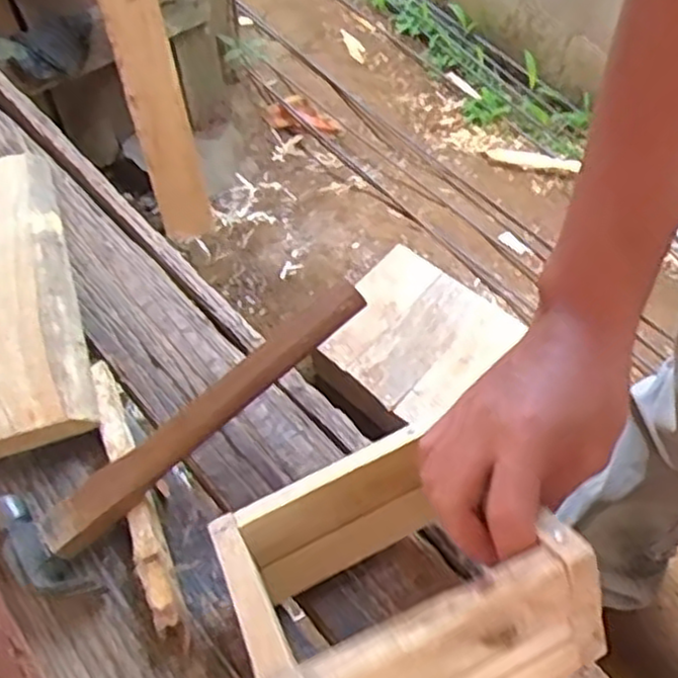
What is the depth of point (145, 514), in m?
0.498
